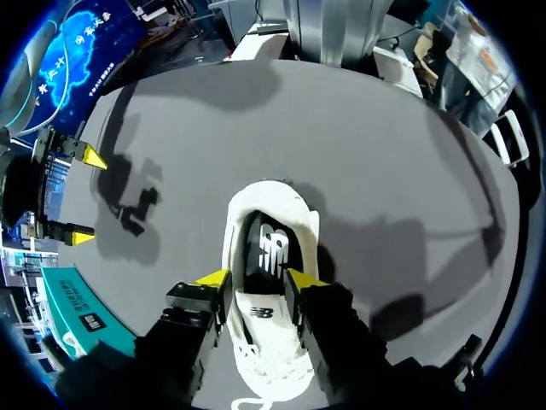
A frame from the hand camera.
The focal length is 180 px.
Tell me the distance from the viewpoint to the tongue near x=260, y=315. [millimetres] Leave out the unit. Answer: 120
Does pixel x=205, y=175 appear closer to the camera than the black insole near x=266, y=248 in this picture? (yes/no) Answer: no
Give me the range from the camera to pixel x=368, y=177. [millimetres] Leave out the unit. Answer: 211
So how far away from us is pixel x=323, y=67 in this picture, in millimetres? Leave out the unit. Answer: 250
